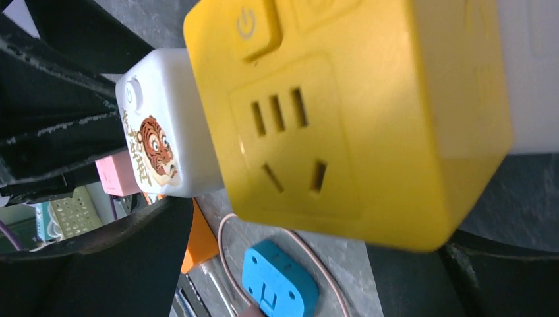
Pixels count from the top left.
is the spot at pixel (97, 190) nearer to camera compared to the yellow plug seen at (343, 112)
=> No.
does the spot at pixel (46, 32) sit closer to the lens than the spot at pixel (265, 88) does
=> No.
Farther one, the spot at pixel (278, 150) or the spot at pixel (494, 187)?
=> The spot at pixel (494, 187).
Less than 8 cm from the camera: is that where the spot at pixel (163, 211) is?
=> No.
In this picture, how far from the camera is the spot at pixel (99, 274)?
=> Around 7.1 cm.
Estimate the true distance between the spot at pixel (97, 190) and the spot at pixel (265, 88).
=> Around 74.7 cm.
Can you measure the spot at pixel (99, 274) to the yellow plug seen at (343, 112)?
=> Around 7.0 cm.
